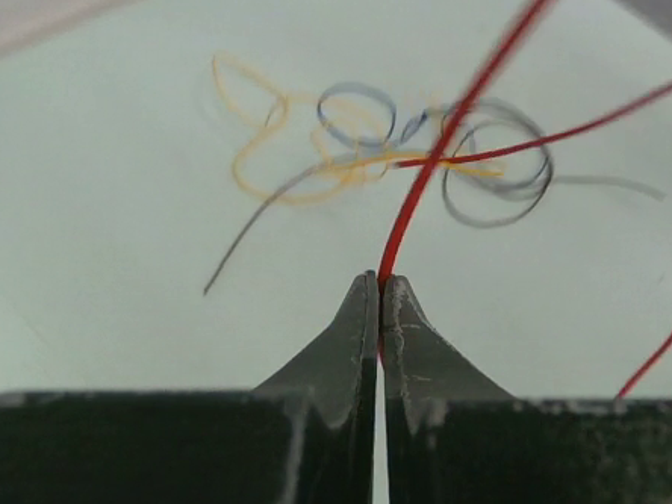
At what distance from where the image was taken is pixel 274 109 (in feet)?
1.774

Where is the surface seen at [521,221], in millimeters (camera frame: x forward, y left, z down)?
(499, -160, -26)

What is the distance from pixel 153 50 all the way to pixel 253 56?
0.306 ft

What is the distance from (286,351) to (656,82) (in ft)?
1.552

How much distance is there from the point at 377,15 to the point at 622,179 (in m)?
0.299

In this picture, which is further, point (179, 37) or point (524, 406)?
point (179, 37)

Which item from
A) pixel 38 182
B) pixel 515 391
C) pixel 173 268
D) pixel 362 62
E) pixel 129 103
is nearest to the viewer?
pixel 515 391

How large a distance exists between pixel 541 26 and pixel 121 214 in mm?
467

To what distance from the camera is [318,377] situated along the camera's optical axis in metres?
0.088

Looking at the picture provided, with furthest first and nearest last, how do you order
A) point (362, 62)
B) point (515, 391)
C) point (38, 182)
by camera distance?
1. point (362, 62)
2. point (38, 182)
3. point (515, 391)

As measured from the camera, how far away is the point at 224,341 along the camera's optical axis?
43.9 cm

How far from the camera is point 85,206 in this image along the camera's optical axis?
486 millimetres

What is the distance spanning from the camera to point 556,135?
545 millimetres

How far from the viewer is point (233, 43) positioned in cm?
57.8

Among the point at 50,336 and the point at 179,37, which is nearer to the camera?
the point at 50,336

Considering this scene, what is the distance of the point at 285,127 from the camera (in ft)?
1.745

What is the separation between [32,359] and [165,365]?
8.9cm

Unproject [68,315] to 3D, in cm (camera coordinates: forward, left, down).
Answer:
(44.3, 19.0, 4.5)

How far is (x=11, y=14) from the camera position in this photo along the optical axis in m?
0.559

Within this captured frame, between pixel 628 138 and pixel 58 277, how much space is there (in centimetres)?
51.5

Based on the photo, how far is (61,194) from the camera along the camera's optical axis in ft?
1.607

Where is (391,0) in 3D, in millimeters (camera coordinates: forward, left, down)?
(621, -60, -271)
